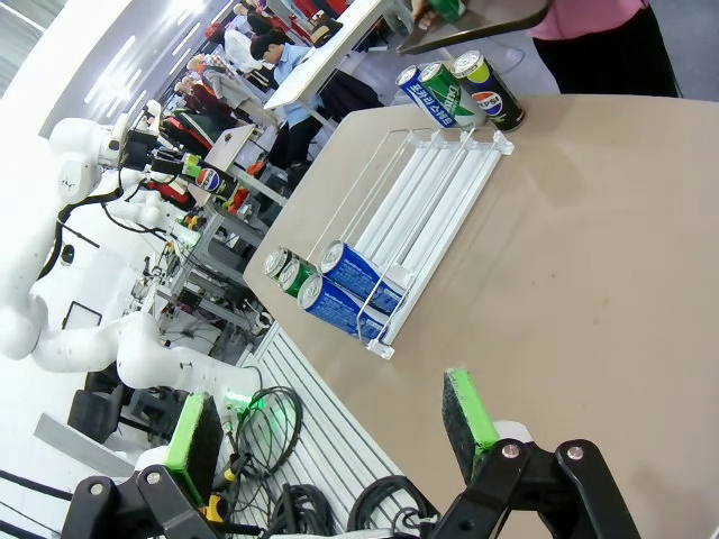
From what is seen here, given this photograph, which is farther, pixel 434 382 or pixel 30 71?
pixel 30 71

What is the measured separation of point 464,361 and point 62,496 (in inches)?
33.33

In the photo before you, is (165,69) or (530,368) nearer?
(530,368)

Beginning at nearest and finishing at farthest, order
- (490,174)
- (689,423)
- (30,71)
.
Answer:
(689,423) < (490,174) < (30,71)

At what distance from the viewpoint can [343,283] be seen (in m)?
0.519

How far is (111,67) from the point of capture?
3559 millimetres

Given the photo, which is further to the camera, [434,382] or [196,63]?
[196,63]

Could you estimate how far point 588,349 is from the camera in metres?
0.374

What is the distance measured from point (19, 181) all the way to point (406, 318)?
4.149 metres

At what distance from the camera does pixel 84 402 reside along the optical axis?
324.0 centimetres

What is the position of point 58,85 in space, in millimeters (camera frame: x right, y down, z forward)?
(-3159, -2107, 3208)

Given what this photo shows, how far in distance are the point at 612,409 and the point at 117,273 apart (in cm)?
377.9

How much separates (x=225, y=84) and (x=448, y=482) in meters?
3.463

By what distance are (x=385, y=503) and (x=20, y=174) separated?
4.245m

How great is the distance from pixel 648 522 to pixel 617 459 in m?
0.073

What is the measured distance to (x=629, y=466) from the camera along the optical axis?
28.4 cm

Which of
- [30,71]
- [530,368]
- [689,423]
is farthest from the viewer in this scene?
[30,71]

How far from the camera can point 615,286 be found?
0.372 m

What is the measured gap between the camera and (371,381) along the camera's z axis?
609 mm

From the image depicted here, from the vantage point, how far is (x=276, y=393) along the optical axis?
106.4 centimetres

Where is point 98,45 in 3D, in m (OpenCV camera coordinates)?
(-2.776, -2.576, 3.298)

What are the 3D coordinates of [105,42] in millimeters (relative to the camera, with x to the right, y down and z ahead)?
(-2708, -2619, 3325)

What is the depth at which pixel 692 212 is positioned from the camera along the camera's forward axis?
32.1 cm
